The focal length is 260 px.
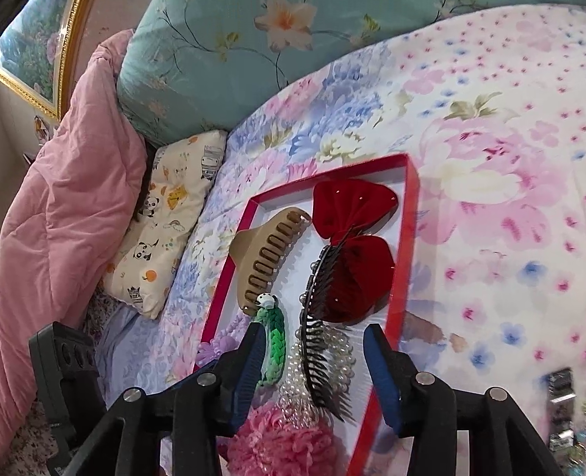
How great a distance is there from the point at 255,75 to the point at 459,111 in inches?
13.88

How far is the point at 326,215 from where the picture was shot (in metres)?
0.232

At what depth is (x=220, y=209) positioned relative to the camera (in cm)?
46.7

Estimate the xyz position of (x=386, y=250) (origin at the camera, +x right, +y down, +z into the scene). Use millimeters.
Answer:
(67, 8, 180)

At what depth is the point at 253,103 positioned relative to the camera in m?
0.470

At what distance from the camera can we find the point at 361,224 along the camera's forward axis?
205mm

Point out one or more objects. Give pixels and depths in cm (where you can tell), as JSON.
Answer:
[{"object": "bedspread", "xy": [517, 161], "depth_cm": 14.3}, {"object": "comb", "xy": [323, 352], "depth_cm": 17.9}, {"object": "pink scrunchie", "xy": [280, 454], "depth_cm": 13.1}, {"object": "small dark sparkly clip", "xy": [562, 399]}, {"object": "bow", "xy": [352, 242], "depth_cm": 19.8}, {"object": "green tie", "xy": [274, 344]}]

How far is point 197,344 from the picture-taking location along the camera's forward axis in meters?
0.313

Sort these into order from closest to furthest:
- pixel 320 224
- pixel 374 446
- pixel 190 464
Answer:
pixel 190 464, pixel 374 446, pixel 320 224

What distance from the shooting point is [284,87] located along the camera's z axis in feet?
1.375

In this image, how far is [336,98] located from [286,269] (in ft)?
0.848

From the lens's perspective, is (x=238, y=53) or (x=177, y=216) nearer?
(x=238, y=53)

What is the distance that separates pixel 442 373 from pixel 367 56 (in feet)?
1.238

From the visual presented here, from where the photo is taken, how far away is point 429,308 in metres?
0.150

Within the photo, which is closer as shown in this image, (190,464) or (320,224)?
(190,464)

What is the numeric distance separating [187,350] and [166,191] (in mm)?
419

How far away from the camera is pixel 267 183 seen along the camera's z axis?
37.2 centimetres

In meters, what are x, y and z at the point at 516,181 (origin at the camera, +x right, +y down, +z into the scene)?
(0.164, -0.048, 0.139)
